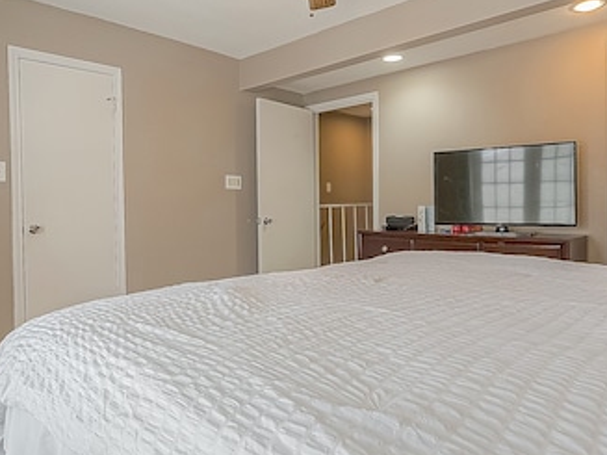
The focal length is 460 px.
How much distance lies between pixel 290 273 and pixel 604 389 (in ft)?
3.86

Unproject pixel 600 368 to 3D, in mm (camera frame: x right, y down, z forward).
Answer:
(501, 236, 778)

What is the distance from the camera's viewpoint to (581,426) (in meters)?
0.58

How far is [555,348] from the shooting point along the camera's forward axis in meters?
0.88

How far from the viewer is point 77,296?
3159 millimetres

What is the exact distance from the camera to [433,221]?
3.90m

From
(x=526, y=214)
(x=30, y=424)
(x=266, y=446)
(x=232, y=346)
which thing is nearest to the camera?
(x=266, y=446)

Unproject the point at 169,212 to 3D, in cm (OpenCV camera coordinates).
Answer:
(-106, -13, 365)

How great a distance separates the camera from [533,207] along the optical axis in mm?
3344

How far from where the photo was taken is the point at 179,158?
12.1ft

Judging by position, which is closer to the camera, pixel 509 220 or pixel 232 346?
pixel 232 346

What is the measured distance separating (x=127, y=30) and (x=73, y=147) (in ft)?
3.20

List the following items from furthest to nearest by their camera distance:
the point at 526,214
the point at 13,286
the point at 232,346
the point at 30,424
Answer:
the point at 526,214, the point at 13,286, the point at 30,424, the point at 232,346

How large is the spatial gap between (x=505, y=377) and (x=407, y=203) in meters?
3.48

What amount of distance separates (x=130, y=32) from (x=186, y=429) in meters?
3.37

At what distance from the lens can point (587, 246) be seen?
125 inches

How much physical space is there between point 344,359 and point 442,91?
3.49m

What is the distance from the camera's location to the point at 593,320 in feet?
3.60

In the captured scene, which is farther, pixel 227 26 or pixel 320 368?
pixel 227 26

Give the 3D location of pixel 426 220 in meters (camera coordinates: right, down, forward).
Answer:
(1.07, -0.07, 3.96)

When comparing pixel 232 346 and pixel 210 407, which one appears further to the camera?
pixel 232 346

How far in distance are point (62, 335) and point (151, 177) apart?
2.57 metres

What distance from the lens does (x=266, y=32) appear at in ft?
11.2
